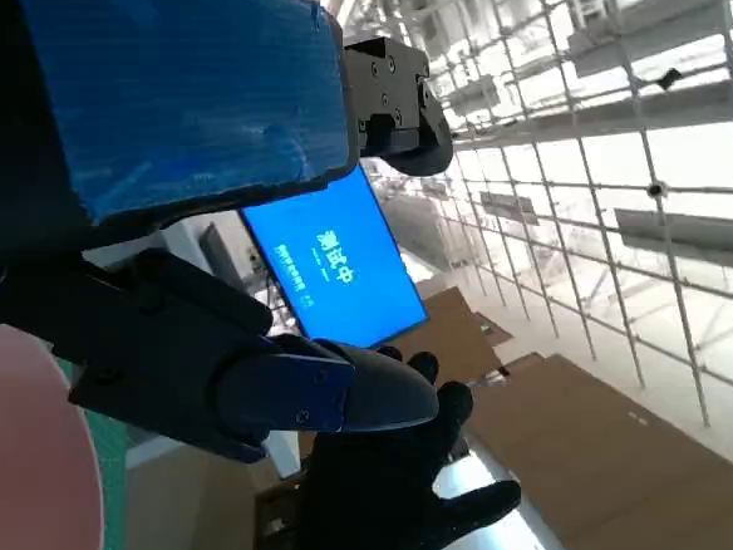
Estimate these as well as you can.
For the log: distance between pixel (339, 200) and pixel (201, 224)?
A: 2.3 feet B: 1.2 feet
B
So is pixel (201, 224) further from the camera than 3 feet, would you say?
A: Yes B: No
A
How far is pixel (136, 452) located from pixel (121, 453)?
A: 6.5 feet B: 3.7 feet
B
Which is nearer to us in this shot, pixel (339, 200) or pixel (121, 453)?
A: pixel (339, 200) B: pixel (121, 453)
B
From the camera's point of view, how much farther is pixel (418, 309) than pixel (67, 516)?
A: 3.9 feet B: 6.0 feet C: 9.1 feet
A
